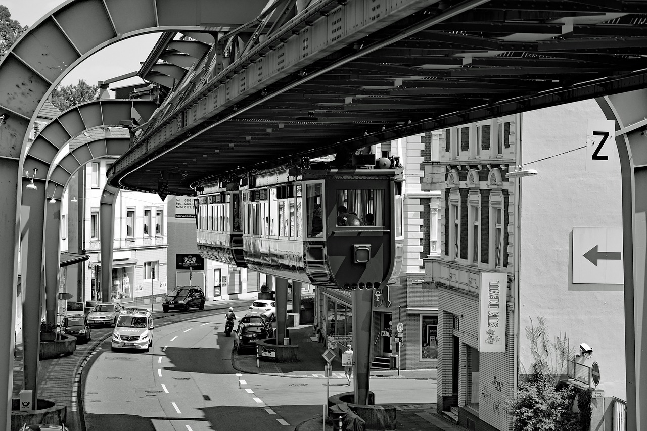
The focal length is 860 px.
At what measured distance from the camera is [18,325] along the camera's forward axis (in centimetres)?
4869

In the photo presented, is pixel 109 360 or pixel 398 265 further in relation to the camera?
pixel 109 360

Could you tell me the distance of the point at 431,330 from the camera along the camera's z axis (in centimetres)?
3672

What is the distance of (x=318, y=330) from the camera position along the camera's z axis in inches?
1896

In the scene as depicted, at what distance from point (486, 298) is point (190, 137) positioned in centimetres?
884

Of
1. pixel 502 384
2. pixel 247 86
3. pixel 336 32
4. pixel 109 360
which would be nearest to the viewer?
pixel 336 32

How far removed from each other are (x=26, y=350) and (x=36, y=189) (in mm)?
4271

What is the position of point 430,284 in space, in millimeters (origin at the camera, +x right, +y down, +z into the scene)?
(3584, 2294, 28609)

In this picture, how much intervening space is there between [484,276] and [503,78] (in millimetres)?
12119

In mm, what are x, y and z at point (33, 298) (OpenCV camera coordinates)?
(-7498, 2153, 22141)

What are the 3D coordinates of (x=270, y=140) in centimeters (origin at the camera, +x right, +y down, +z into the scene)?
(-124, -176, 2014)

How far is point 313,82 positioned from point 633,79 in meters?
4.01

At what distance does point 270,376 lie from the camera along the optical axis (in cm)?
3497

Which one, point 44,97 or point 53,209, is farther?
point 53,209

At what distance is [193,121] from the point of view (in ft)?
55.5

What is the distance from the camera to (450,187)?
2725cm

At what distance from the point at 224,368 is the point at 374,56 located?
28.8 meters

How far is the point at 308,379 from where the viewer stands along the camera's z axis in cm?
3453

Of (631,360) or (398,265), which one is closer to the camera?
(631,360)

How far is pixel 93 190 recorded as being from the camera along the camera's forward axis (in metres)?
62.8

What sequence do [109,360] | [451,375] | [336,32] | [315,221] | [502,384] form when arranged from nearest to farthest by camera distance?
1. [336,32]
2. [315,221]
3. [502,384]
4. [451,375]
5. [109,360]

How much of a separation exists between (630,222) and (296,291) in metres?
42.1

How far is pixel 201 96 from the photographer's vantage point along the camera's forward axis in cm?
1611
